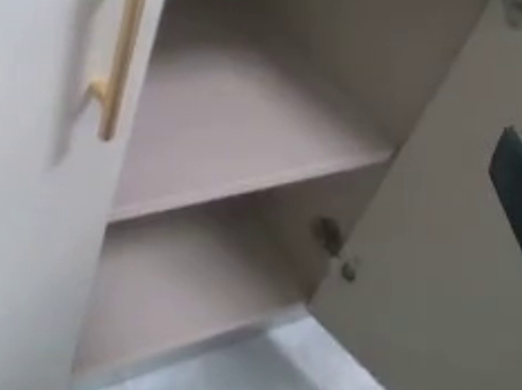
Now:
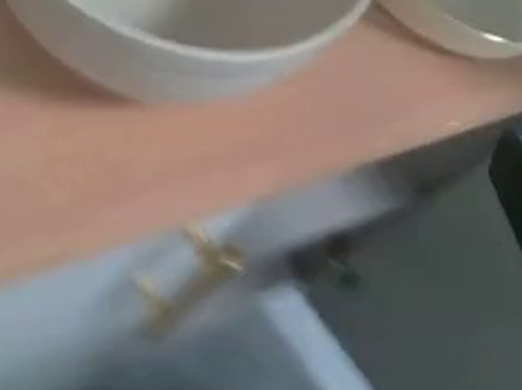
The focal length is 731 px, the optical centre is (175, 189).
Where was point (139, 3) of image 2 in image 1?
out of view
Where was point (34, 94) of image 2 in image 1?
out of view
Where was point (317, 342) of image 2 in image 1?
[338, 379]
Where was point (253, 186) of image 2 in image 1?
out of view
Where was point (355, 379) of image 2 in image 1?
out of view
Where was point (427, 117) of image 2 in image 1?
out of view
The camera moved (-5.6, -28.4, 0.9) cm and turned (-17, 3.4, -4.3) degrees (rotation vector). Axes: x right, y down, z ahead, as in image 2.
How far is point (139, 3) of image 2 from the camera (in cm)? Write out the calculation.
Match in image 1: out of view, so can't triangulate
Depth by eye ≈ 28.7 cm
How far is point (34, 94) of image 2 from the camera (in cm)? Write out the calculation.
Match in image 1: out of view, so can't triangulate
Depth by eye ≈ 25.6 cm
